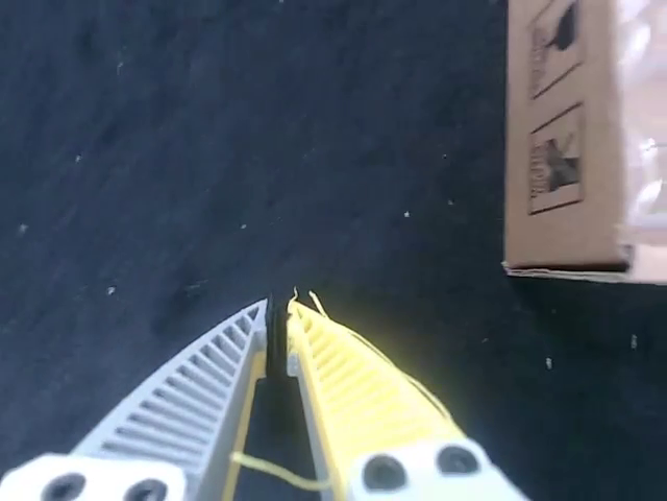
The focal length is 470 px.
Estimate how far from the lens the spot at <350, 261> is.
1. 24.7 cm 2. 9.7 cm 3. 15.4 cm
3

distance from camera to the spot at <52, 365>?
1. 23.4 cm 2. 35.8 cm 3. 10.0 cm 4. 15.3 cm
4

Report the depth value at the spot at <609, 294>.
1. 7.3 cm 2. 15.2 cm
2

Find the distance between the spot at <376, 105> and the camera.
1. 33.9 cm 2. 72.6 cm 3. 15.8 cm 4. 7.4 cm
3

